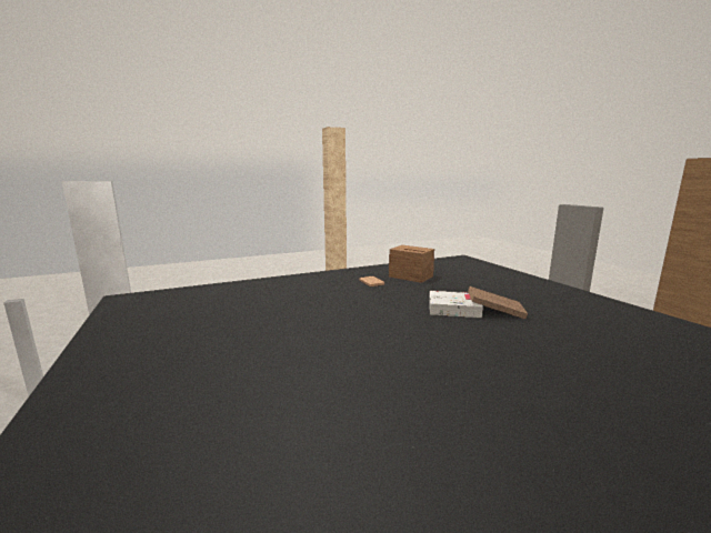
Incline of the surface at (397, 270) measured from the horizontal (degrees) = 90
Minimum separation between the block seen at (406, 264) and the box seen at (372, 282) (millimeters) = 46
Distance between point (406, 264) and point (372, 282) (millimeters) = 104
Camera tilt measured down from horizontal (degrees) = 15
